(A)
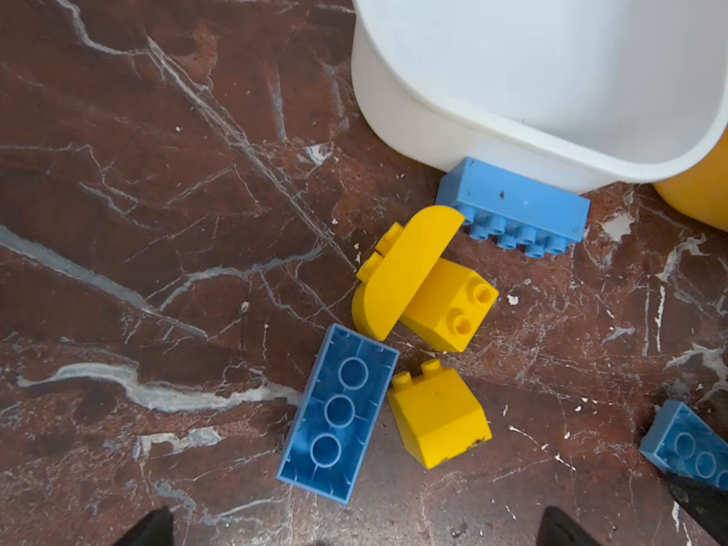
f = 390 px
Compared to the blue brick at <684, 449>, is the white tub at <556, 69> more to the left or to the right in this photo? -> left
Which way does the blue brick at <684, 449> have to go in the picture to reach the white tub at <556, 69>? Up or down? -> up
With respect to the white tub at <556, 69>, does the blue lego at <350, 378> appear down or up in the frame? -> down
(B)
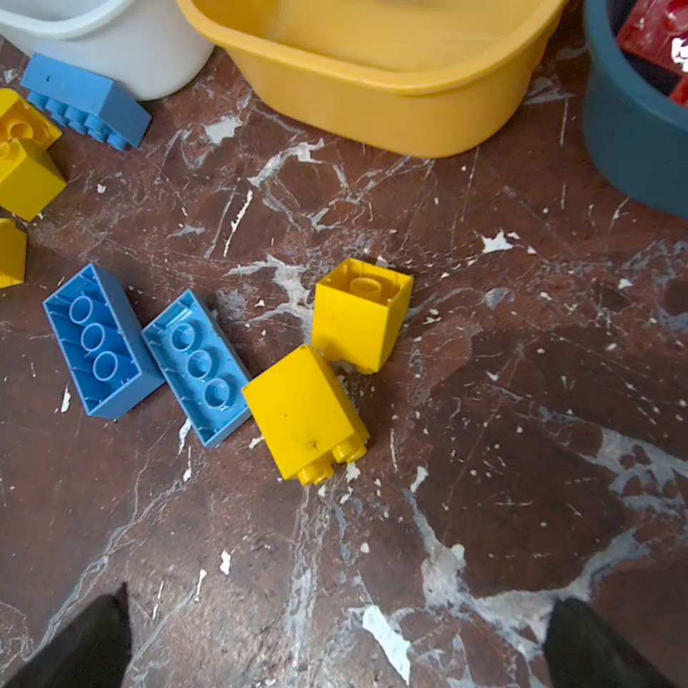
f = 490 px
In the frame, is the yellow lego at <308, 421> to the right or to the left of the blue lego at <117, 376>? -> right
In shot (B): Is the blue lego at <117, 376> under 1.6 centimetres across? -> No.
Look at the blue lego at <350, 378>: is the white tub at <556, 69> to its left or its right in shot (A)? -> right
